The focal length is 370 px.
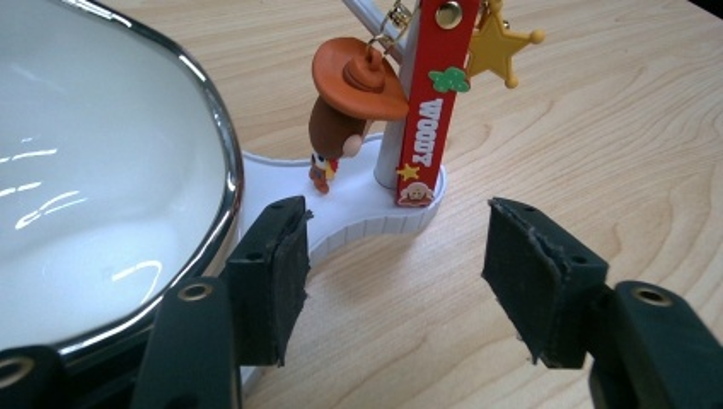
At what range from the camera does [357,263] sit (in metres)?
0.182

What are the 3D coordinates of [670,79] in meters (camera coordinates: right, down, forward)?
(0.257, -0.105, 0.306)

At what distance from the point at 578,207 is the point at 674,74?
7.85 inches

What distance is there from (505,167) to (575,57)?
0.519 feet

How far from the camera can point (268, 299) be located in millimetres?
74

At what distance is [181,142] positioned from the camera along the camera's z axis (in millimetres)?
154

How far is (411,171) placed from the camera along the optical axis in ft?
0.537

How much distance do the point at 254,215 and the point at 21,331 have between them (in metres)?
0.093

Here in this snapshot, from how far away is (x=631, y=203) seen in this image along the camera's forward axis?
223 mm

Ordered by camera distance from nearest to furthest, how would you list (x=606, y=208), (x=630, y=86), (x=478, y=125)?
(x=606, y=208), (x=478, y=125), (x=630, y=86)

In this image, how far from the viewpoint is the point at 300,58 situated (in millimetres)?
269

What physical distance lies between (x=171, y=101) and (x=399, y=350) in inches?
5.39

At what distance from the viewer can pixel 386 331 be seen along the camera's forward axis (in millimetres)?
165

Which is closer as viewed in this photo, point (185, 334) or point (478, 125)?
point (185, 334)

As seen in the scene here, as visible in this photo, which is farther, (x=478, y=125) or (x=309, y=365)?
(x=478, y=125)

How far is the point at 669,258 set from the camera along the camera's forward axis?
20.3 cm

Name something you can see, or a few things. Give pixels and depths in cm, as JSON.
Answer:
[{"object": "brown hat", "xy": [350, 103], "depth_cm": 12.5}, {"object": "yellow star", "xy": [498, 46], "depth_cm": 11.8}]

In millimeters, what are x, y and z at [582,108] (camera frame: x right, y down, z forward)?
(163, -71, 271)
